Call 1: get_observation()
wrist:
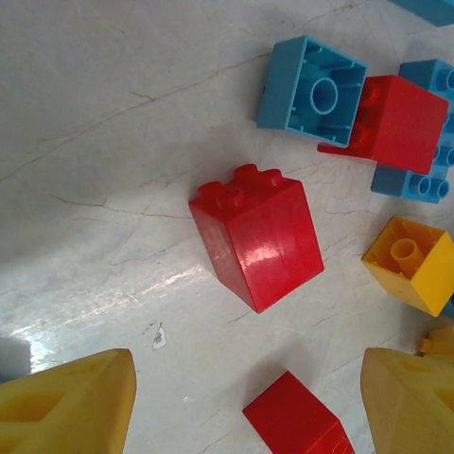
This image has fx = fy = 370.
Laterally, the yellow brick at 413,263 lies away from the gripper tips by 8 cm right.
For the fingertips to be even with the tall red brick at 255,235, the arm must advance 4 cm.
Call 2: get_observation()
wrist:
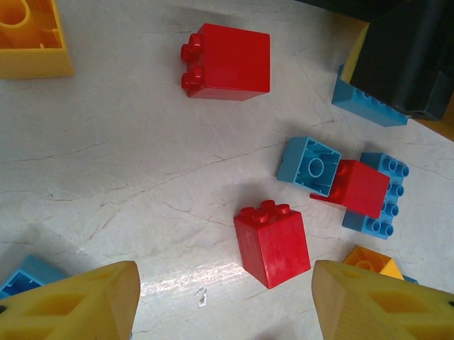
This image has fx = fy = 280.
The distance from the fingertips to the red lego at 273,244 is 7 cm.
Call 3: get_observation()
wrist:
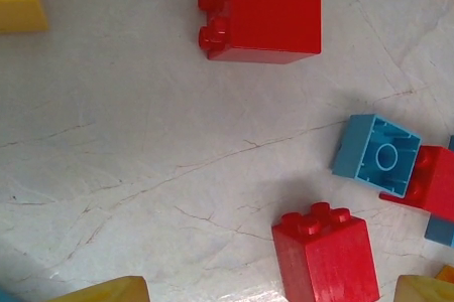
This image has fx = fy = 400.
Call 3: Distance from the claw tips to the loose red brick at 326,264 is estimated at 8 cm.
